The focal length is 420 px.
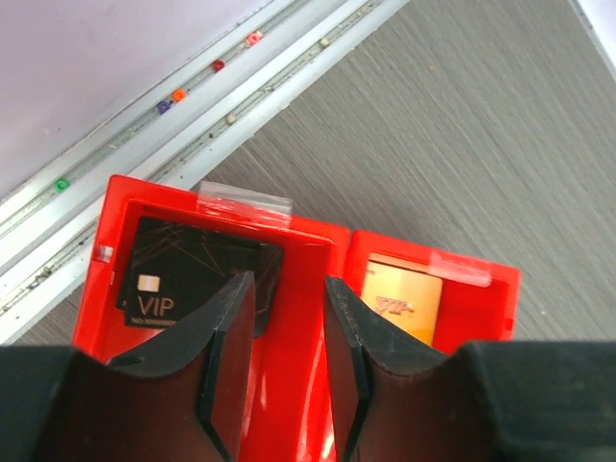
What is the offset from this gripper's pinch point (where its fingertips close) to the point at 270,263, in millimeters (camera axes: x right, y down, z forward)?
(-16, 2, 117)

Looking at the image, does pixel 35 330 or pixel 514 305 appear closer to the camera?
pixel 35 330

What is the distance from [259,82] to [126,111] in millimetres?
98

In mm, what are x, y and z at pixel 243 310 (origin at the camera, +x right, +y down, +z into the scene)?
(-18, 22, 117)

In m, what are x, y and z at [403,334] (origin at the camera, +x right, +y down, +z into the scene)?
(0.021, 0.023, 0.092)

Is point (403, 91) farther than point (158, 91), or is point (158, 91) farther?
point (403, 91)

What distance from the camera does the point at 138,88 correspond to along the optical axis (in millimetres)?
285

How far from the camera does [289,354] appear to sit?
0.780 ft

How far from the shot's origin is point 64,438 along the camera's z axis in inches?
1.30

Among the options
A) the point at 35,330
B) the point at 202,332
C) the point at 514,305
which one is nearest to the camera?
the point at 202,332

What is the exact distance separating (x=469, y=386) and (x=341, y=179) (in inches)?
10.84

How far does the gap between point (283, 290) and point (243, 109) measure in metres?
0.133

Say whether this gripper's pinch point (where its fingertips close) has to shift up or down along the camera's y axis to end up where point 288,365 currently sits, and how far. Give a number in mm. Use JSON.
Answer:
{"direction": "down", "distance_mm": 58}

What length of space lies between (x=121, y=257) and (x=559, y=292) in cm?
37.0

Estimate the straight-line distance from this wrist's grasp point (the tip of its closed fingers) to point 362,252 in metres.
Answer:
0.079

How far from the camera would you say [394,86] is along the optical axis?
12.82 inches

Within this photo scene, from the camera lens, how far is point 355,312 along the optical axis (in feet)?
0.346

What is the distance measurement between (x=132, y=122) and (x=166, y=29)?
7.4cm

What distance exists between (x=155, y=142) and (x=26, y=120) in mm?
90

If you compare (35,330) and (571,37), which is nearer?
(35,330)

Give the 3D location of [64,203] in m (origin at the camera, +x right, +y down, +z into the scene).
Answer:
(-0.167, -0.019, 0.278)

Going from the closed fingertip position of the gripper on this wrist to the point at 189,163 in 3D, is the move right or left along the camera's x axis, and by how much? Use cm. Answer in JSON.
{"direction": "left", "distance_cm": 7.4}

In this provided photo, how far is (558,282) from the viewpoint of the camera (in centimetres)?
38.3

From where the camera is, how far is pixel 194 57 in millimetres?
306

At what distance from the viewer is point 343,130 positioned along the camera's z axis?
0.308 metres

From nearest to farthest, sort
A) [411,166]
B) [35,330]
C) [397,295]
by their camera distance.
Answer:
[35,330] < [397,295] < [411,166]

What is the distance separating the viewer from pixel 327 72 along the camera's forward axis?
30.6 cm
